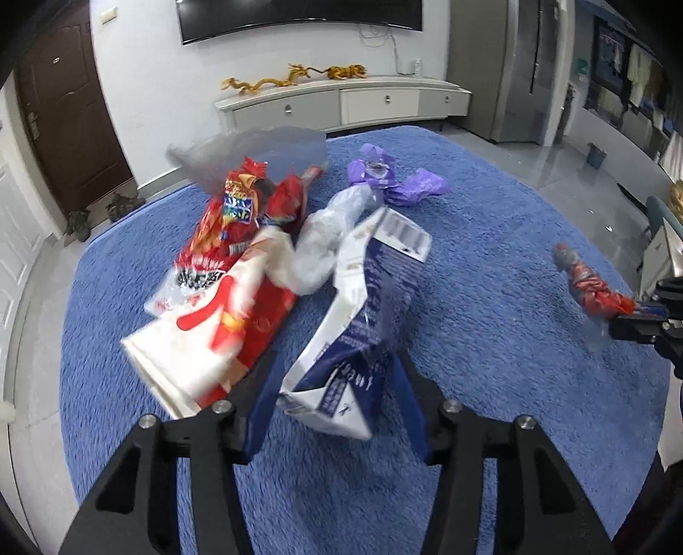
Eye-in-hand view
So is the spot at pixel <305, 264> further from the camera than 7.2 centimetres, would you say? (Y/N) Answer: Y
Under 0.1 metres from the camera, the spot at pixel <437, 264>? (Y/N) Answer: N
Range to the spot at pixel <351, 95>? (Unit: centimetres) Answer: 116.4 centimetres
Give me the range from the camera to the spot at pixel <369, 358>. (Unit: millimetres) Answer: 114 millimetres
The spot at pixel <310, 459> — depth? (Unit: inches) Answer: 4.7 inches
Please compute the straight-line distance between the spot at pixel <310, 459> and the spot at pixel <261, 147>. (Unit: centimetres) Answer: 22.1 centimetres
